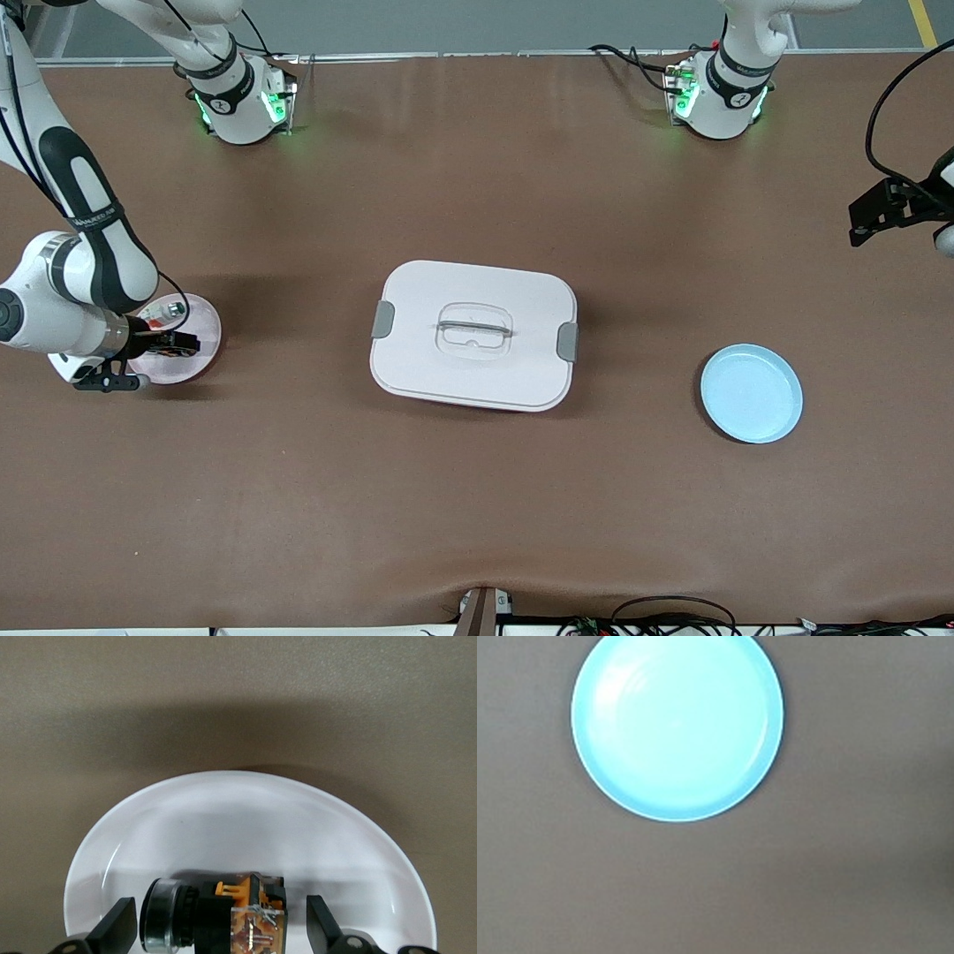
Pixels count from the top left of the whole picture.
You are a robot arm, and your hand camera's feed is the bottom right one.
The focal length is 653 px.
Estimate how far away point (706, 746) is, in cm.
58.2
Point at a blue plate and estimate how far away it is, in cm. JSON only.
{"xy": [677, 716], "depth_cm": 57.9}
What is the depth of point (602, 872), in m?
0.61
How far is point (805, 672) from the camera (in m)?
0.57
